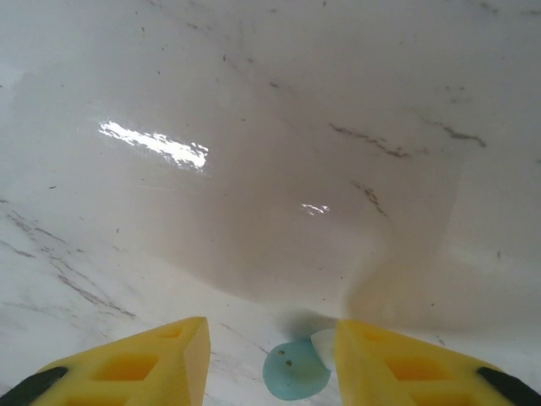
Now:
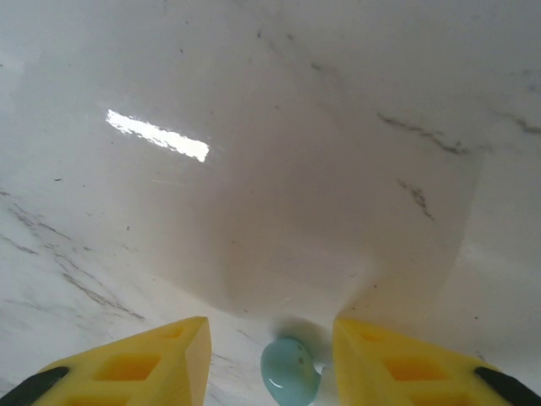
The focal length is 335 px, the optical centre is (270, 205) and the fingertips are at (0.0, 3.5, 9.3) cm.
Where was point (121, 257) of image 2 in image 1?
[112, 258]
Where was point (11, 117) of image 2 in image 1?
[8, 130]
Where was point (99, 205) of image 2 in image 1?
[91, 210]
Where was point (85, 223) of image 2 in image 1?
[78, 227]
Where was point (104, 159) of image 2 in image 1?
[94, 167]
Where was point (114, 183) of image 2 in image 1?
[104, 189]
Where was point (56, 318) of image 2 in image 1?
[51, 318]
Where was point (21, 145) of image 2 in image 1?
[18, 156]
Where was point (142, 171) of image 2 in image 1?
[129, 177]
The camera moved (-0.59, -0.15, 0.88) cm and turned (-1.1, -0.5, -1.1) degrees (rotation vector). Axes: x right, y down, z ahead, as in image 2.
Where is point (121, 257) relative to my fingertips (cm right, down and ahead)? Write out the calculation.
In image 1: (112, 258)
Lens distortion: small
Corrected for the turn = (112, 258) rotated by (1.1, 0.5, 1.1) degrees = (115, 248)
Shift in y = 248 - 257 = -9 px, too small to triangulate
Depth by eye ≈ 9.6 cm
Right of the camera = (x - centre x) · depth / focal length = (121 - 270) · 9.6 / 335 = -4.3 cm
Down from the camera = (y - centre y) · depth / focal length = (257 - 205) · 9.6 / 335 = 1.5 cm
From the fingertips = (right, down, depth) - fingertips = (-4.3, 1.5, 9.6) - (0.0, 3.5, 9.3) = (-4.3, -2.0, 0.3) cm
Would the fingertips close on that exact spot? maybe
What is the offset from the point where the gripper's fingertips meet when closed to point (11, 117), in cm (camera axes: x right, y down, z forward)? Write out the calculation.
In image 1: (8, 130)
Lens distortion: small
Corrected for the turn = (8, 130) rotated by (1.1, 0.5, 1.1) degrees = (13, 119)
Shift in x = 13 - 11 = 2 px, too small to triangulate
Depth by eye ≈ 7.7 cm
Right of the camera = (x - centre x) · depth / focal length = (11 - 270) · 7.7 / 335 = -6.0 cm
Down from the camera = (y - centre y) · depth / focal length = (117 - 205) · 7.7 / 335 = -2.0 cm
From the fingertips = (right, down, depth) - fingertips = (-6.0, -2.0, 7.7) - (0.0, 3.5, 9.3) = (-6.0, -5.5, -1.6) cm
Would the fingertips close on that exact spot? no
